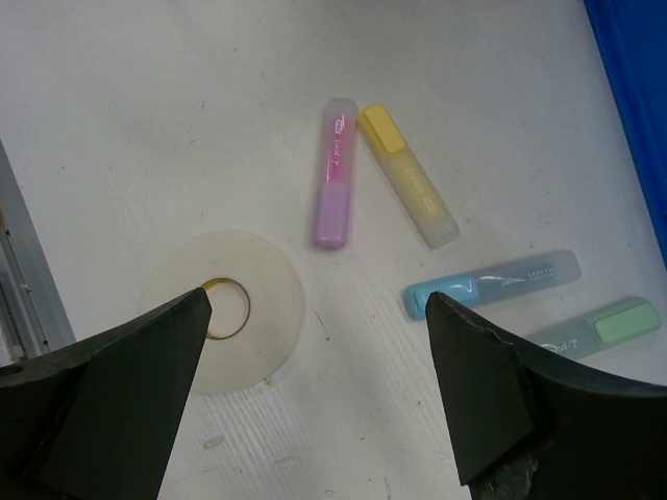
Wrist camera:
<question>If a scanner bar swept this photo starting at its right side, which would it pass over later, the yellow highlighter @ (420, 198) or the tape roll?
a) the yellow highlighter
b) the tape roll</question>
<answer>b</answer>
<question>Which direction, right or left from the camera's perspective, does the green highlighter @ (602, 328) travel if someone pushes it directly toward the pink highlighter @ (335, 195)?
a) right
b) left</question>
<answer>b</answer>
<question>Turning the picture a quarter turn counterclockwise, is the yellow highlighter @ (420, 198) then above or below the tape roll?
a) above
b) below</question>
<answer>a</answer>
